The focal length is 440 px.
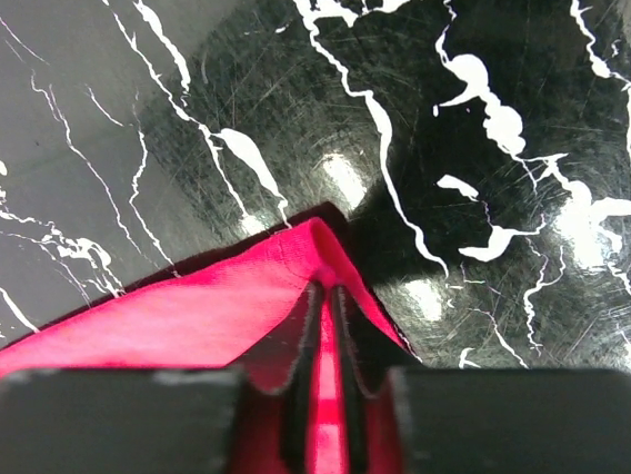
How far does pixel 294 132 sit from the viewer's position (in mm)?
129

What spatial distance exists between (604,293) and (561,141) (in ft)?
0.155

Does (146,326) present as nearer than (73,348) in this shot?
Yes

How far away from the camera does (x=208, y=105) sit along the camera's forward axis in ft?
0.442

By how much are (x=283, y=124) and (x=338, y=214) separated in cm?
3.2

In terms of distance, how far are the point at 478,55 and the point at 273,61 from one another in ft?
0.177

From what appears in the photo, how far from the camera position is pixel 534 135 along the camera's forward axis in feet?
0.343

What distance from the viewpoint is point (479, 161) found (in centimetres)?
11.3

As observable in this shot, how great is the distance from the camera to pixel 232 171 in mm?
144

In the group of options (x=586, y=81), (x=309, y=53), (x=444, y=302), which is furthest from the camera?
(x=444, y=302)

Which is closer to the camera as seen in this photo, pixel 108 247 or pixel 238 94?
pixel 238 94

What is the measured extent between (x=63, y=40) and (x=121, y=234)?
0.243 feet

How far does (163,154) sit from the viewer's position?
151 millimetres

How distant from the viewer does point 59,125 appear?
0.534 feet

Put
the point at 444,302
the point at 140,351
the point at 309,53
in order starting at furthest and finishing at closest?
the point at 140,351, the point at 444,302, the point at 309,53

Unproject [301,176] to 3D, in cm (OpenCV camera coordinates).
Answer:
(-0.4, -1.9, 13.5)

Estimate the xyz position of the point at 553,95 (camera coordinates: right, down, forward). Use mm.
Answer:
(56, -33, 99)

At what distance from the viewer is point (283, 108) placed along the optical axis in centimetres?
12.6

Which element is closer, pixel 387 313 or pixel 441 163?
pixel 441 163

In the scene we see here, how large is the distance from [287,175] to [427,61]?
54 millimetres

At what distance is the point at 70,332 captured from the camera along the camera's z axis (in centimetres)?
23.0

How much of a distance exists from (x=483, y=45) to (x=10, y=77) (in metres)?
0.161

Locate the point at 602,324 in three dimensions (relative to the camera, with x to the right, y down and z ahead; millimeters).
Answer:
(84, 26, 124)
